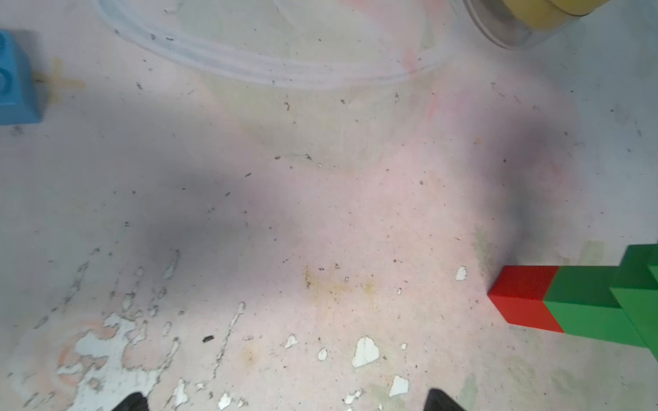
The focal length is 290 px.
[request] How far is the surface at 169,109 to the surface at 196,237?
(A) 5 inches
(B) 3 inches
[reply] B
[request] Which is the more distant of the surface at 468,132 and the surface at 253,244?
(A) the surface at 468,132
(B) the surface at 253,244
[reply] A
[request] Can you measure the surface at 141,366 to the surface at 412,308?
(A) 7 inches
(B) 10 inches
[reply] A
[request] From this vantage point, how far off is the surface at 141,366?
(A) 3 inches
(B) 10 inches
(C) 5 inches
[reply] C
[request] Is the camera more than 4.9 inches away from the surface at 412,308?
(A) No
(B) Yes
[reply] B
